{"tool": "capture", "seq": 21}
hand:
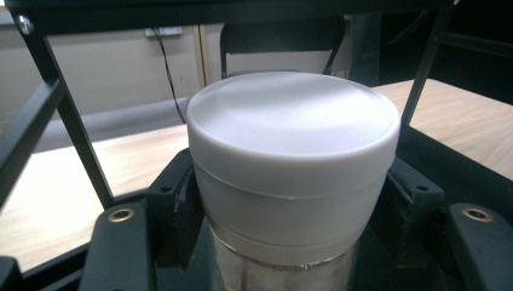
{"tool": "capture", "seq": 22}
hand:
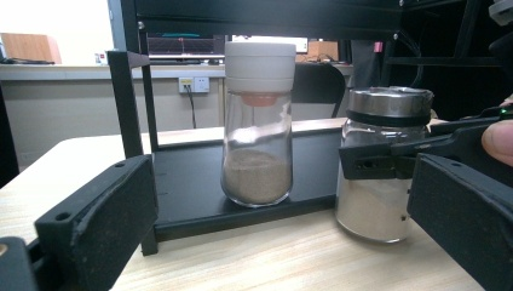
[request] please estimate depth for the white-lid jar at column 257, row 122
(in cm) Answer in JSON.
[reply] {"value_cm": 23.6}
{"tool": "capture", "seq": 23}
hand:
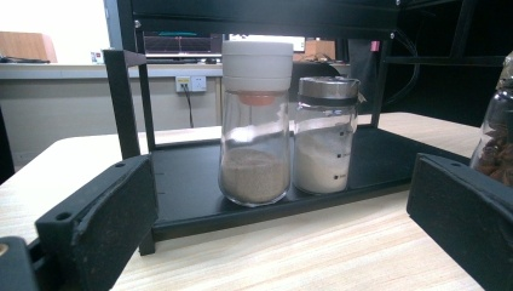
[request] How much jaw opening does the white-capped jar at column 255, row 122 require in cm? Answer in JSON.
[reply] {"value_cm": 6.4}
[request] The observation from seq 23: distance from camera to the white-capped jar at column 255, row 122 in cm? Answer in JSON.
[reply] {"value_cm": 23.6}
